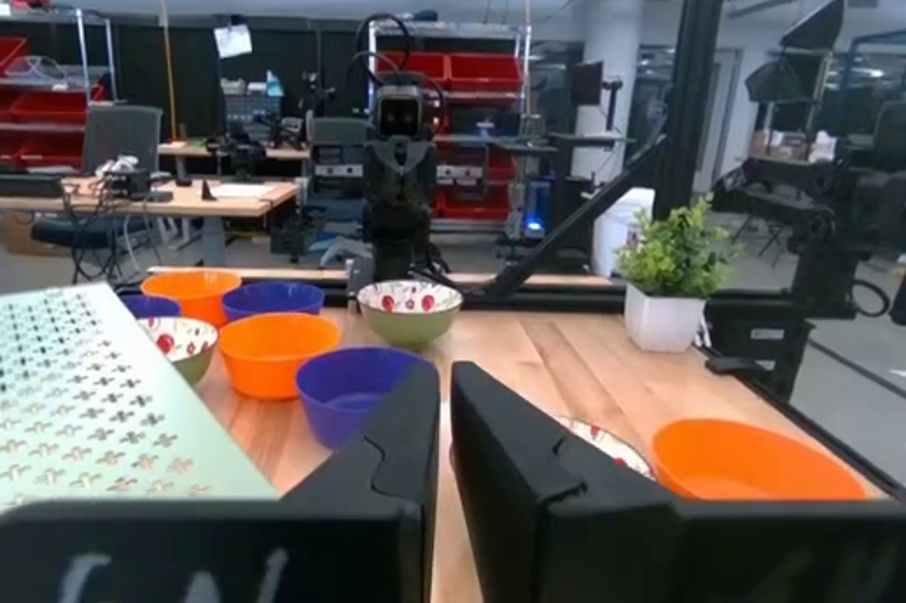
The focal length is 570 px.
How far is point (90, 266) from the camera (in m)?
2.652
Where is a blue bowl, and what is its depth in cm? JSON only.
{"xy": [261, 298], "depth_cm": 69.3}
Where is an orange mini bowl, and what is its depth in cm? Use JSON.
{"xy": [270, 341], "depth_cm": 60.2}
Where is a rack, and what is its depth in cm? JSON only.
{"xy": [25, 76], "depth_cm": 398.2}
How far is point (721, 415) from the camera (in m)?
0.528
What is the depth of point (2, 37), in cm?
402.5
